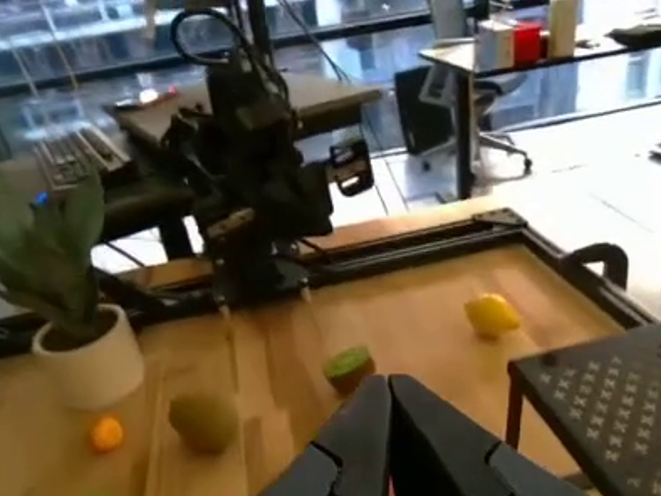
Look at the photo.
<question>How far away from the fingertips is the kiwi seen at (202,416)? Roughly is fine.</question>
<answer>0.41 m</answer>
